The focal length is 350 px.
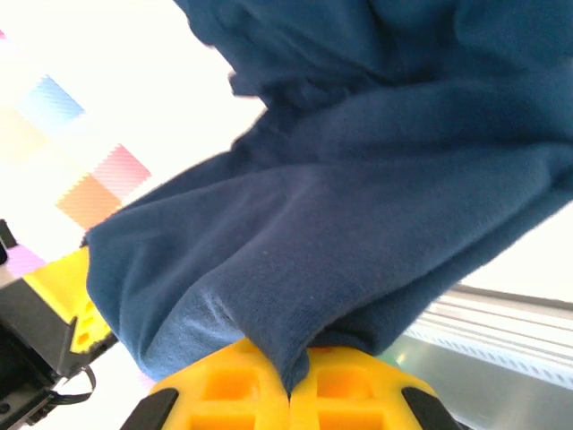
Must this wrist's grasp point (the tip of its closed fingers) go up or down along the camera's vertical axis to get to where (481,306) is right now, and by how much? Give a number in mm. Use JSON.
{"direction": "down", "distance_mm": 52}

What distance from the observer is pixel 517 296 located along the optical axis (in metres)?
0.29

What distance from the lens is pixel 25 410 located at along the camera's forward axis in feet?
0.64

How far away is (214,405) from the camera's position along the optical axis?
0.06 m

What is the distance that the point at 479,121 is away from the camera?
0.16m

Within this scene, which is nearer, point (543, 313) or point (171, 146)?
point (543, 313)

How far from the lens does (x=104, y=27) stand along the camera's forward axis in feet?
1.17

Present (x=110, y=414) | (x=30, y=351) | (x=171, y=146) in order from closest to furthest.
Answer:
(x=30, y=351) → (x=171, y=146) → (x=110, y=414)

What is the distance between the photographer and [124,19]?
32.3 cm

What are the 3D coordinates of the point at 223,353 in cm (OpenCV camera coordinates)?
(-1.3, 3.0, 7.6)

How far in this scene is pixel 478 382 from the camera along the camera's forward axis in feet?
1.63

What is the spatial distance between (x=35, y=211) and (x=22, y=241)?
0.06 meters

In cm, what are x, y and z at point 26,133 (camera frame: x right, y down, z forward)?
(-47.6, -15.5, 64.8)

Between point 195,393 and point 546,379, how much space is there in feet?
1.49

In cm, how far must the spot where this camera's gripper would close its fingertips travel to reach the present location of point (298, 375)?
2.7

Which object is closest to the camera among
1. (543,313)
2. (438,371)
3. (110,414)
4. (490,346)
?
(543,313)

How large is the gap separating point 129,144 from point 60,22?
248 mm

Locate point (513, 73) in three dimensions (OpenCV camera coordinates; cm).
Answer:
(9.9, -6.1, 14.9)

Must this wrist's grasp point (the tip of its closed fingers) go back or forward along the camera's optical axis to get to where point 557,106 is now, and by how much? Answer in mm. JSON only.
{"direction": "forward", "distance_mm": 51}

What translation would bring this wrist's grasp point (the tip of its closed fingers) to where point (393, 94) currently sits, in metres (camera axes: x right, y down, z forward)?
(0.053, -0.095, 0.079)

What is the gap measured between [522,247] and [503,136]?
0.412 feet

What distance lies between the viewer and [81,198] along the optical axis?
688mm

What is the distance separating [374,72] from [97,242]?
0.17m

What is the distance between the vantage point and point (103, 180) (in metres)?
0.71

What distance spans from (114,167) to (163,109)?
1.166 feet

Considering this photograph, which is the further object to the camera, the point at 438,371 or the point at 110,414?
the point at 110,414

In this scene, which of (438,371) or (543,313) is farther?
(438,371)
